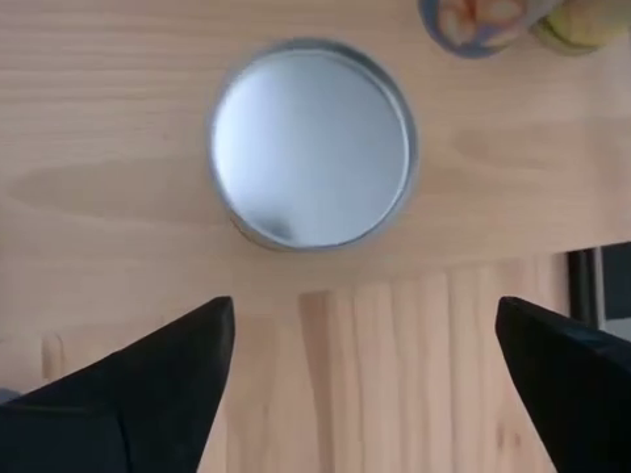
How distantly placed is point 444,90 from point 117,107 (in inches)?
7.10

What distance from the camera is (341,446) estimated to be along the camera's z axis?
0.376 m

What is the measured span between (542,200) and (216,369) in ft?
0.779

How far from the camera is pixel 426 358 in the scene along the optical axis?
15.48 inches

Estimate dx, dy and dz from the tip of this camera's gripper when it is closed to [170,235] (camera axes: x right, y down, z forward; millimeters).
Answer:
(-88, -20, 110)

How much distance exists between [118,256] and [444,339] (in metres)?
0.299

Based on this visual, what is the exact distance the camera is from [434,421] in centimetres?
39.3

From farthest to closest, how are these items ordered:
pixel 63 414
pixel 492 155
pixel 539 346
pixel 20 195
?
1. pixel 492 155
2. pixel 20 195
3. pixel 539 346
4. pixel 63 414

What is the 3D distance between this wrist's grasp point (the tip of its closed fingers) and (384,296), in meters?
0.288

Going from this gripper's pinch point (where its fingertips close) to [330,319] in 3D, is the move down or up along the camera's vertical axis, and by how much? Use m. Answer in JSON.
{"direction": "down", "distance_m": 0.055}

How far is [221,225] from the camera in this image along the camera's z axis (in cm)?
22.4

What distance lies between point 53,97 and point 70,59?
0.83 inches

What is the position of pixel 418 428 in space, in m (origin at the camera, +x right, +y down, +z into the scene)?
(0.096, 0.179, 0.390)

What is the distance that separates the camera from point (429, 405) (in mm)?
392

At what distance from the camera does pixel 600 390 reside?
70 mm

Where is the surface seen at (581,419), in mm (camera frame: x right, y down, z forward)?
(49, 33, 75)

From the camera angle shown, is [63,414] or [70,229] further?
[70,229]

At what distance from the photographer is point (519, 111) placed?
25.9 centimetres

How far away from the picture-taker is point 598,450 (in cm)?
7.1

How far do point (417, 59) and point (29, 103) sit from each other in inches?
8.08

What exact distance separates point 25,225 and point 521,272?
1.323ft

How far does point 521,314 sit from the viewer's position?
0.309 ft

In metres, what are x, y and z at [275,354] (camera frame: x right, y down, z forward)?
(-0.034, 0.102, 0.370)

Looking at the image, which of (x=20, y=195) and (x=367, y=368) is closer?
(x=20, y=195)

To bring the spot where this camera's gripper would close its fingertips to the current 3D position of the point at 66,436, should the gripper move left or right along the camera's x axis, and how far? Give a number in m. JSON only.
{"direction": "left", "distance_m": 0.043}

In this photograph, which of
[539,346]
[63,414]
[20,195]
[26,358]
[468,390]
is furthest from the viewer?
[468,390]

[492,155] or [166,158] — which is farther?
[492,155]
